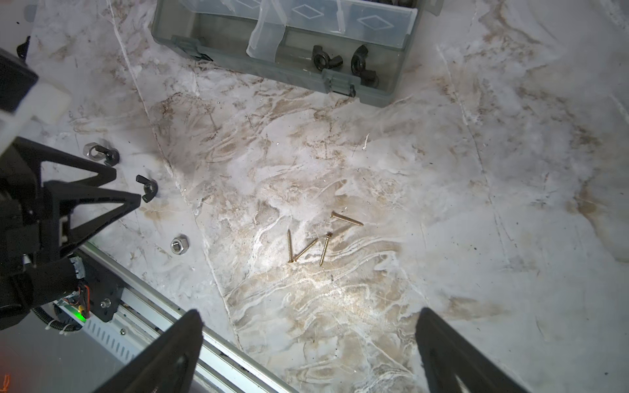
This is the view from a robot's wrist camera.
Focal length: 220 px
If you read the photo like a line of English text, does the smoky-grey organizer box @ (210, 37) come after or before the middle?
Options: before | after
before
Which side should I shove the smoky-grey organizer box @ (210, 37) from, right or left, so it slides out of the frame across the more distant side edge?
Options: left | right
left
